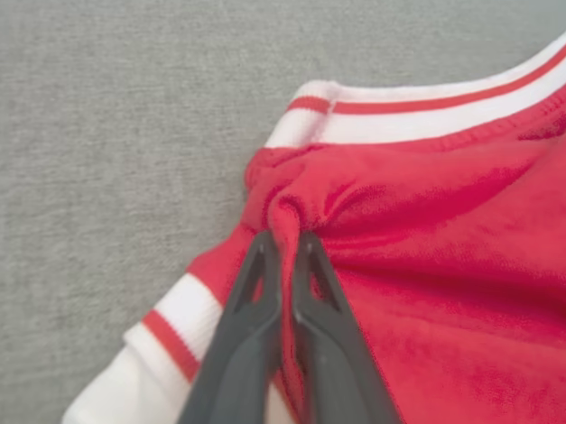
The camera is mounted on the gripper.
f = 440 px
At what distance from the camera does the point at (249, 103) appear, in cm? Approximately 14.2 cm.
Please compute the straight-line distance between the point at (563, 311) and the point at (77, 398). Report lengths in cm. Approximately 11.1 cm.
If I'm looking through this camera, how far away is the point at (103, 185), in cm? I'd say 11.6 cm.
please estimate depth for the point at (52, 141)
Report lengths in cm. Roughly 12.2 cm from the viewpoint.
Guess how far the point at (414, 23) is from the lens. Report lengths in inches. Estimated at 7.5 in.
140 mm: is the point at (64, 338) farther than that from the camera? no
